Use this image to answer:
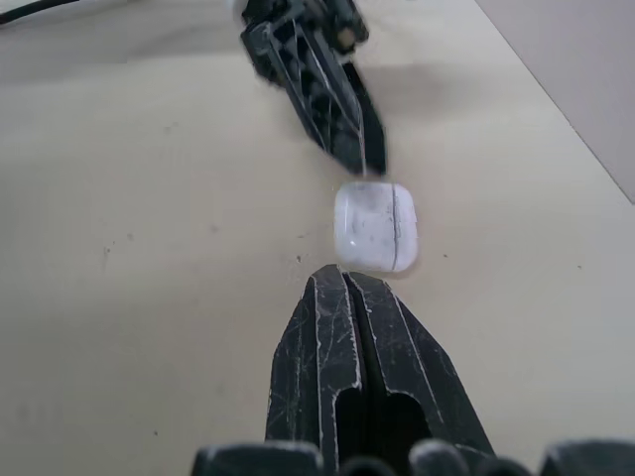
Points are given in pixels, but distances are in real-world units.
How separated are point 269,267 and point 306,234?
2.7 cm

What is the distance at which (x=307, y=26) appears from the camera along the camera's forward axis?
184 millimetres

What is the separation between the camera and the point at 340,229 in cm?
21.1

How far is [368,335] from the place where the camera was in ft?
0.23

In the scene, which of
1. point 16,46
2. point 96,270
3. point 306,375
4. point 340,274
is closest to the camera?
point 306,375

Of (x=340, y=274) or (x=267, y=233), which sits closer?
(x=340, y=274)

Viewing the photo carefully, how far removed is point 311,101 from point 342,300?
142 millimetres

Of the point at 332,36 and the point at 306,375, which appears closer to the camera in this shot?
the point at 306,375

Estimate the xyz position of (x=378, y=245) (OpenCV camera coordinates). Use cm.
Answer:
(3.2, 0.3, 20.9)

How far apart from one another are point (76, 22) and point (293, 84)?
18.1 cm

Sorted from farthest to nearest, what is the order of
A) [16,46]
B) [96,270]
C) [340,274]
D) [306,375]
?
[16,46], [96,270], [340,274], [306,375]

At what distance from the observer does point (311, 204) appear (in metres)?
0.21

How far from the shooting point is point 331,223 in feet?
0.69

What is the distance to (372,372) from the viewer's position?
6.3 cm

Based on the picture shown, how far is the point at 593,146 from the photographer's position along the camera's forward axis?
0.27 meters

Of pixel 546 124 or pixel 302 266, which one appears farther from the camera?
pixel 546 124

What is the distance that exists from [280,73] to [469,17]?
0.696ft

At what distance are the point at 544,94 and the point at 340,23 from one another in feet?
0.61

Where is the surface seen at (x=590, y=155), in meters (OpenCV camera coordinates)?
(0.185, -0.057, 0.262)

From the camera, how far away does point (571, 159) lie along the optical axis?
10.17 inches

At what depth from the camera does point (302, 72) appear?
7.42 inches

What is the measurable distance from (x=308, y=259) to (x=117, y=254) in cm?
9.4

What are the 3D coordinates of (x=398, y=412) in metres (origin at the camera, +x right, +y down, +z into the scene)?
(0.012, 0.027, 0.060)
